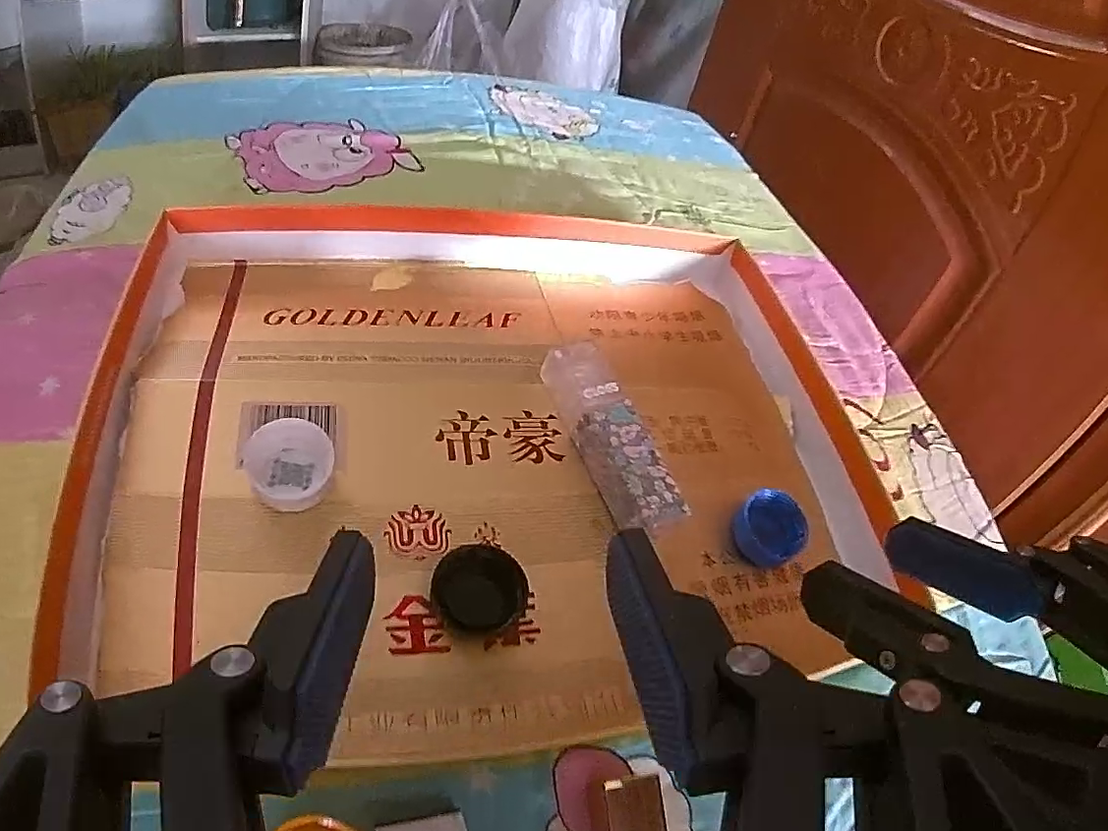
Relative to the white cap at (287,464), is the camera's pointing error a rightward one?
Yes
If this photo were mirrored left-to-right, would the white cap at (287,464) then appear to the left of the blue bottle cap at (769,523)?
No
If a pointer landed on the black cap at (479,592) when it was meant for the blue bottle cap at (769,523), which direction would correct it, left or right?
Right
